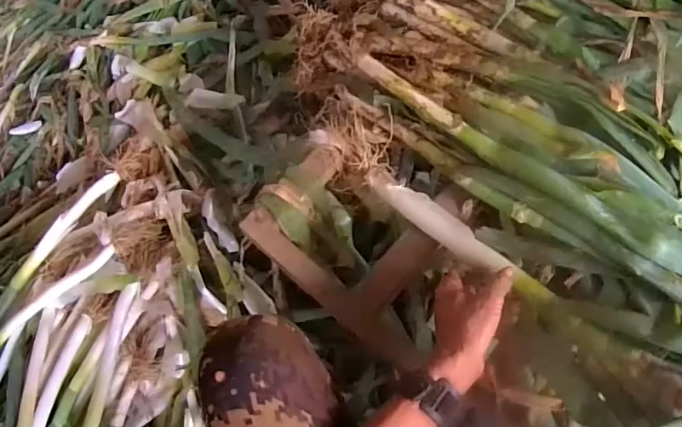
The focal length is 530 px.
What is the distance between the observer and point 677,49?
513mm

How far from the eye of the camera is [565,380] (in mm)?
485

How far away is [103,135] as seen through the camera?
101.8 cm

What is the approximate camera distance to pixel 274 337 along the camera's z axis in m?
0.424

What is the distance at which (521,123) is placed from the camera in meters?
0.559

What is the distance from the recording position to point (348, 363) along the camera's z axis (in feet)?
2.753

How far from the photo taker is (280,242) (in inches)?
25.38

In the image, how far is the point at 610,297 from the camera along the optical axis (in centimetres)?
47.3
